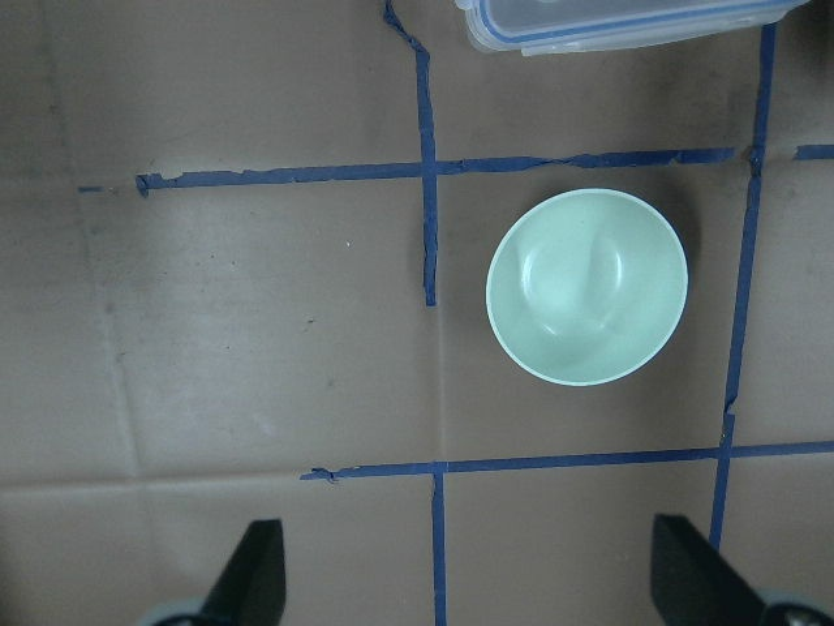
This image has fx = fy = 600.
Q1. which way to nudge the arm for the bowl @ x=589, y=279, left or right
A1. I'm going with right.

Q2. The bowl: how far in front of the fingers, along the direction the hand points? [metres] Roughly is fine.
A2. 0.30 metres ahead.

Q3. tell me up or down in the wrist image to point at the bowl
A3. Camera frame says up.

